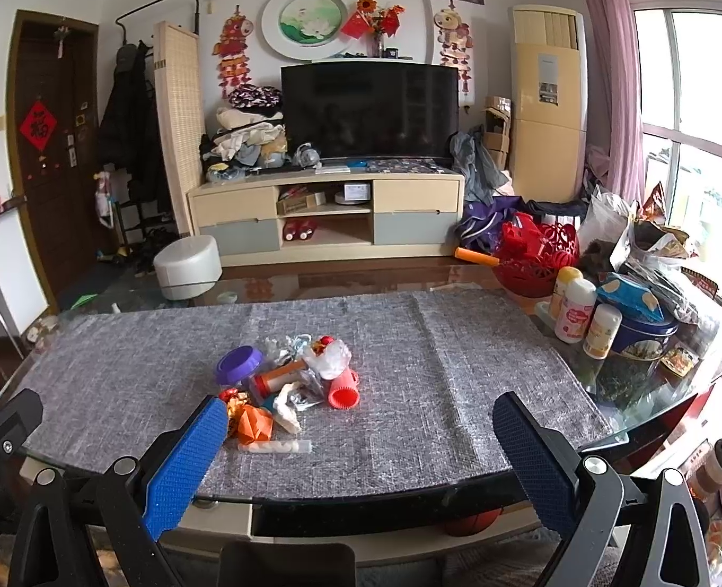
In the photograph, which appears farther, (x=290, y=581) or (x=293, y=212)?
(x=293, y=212)

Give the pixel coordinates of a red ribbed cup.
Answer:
(343,390)

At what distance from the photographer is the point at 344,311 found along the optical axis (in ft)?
1.91

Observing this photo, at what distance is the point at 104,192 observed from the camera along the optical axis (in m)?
1.68

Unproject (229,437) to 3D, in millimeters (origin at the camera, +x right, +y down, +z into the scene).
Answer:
(-157, 169, 339)

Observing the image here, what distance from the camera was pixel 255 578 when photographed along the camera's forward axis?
0.957 feet

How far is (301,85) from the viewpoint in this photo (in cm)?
165.1

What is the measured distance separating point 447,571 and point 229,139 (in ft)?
6.82

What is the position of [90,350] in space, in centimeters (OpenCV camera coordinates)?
(-53.5, 10.6, 47.3)

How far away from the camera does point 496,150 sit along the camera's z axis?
1.67 meters

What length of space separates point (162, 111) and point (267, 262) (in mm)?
1037

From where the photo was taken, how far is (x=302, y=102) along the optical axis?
1695mm

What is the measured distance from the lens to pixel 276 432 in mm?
352

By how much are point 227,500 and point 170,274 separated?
4.138 ft

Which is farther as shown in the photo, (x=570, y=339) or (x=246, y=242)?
(x=246, y=242)

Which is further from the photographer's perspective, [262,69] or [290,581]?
[262,69]

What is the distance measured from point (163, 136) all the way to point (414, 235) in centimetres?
144.4

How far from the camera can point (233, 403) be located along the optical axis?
34.3 cm
